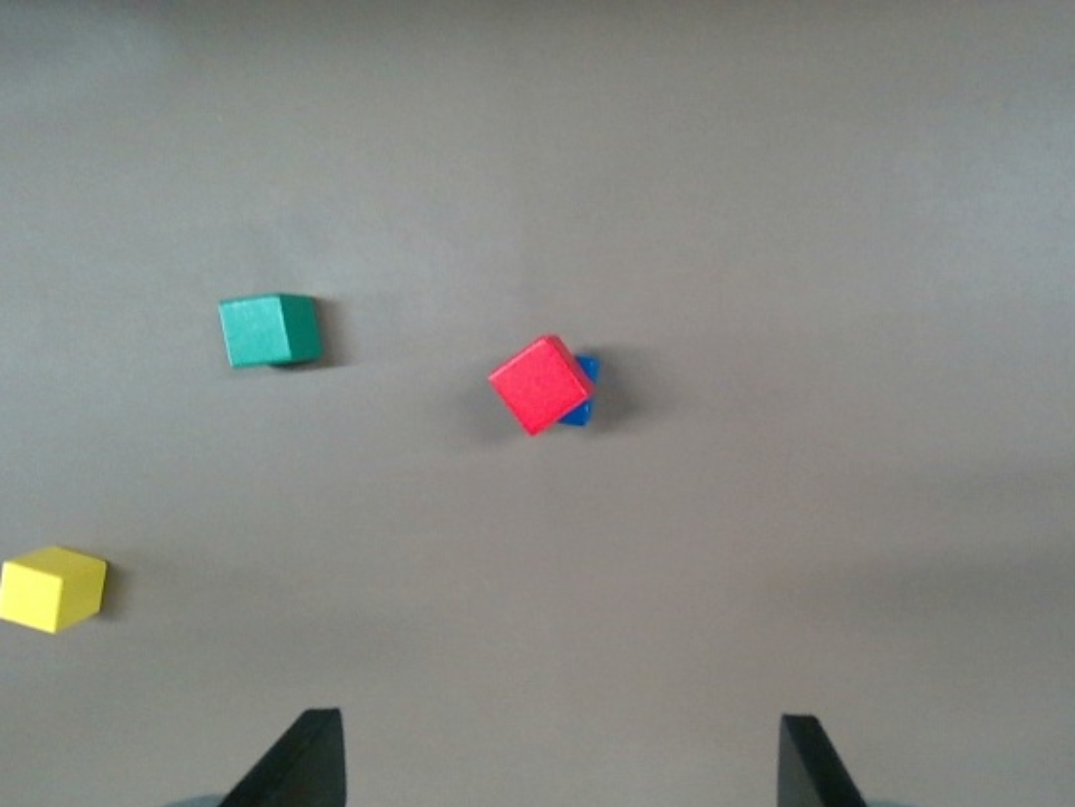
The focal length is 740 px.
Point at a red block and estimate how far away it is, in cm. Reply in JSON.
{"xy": [543, 382], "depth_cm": 48.1}
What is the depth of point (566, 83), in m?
0.544
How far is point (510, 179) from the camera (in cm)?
55.8
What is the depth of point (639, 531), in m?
0.595
